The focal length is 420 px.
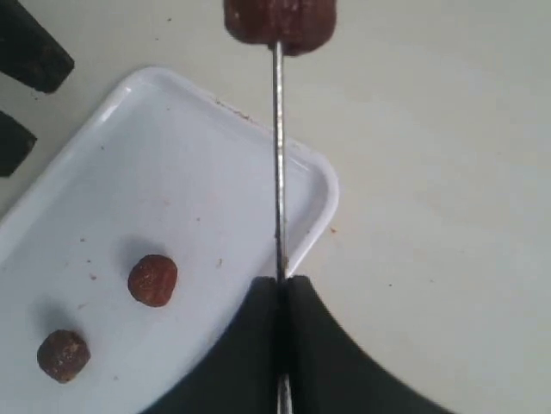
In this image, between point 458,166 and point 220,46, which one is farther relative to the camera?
point 220,46

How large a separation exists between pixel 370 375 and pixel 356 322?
0.523 ft

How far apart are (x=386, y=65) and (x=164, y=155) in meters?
0.161

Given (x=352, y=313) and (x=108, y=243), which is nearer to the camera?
(x=352, y=313)

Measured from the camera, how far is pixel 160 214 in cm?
27.7

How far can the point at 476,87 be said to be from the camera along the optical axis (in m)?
0.255

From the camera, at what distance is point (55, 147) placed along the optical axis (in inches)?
12.88

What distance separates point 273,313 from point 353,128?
0.189 m

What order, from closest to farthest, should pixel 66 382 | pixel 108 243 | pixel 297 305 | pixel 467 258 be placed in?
pixel 297 305 < pixel 467 258 < pixel 66 382 < pixel 108 243

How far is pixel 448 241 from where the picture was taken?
0.226 m

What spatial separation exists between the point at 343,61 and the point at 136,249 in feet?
0.605

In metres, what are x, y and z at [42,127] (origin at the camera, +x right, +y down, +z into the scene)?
(-0.183, -0.049, 0.339)

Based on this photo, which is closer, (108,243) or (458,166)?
(458,166)

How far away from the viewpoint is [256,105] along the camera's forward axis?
0.293m

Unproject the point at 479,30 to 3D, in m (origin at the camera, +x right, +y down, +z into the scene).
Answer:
(0.129, -0.100, 0.270)

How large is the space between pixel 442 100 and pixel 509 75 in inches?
1.58

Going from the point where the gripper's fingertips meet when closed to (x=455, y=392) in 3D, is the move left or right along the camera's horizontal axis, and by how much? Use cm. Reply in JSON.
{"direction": "right", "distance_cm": 8.4}

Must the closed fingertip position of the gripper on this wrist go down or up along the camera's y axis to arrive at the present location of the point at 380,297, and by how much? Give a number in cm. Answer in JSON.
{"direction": "down", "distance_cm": 2.3}

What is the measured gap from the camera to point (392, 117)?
0.859 ft

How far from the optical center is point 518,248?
216 mm

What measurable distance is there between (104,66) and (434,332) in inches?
12.08

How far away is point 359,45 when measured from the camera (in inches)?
11.42

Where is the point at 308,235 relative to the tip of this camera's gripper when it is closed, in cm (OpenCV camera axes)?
(1.8, -0.8, 11.8)

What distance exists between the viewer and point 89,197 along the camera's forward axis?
11.68 inches

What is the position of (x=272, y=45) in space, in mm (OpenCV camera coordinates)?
(0, -33, 98)

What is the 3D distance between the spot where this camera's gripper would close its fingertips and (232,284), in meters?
0.131

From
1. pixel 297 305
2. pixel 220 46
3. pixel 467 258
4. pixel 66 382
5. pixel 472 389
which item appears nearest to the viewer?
pixel 297 305
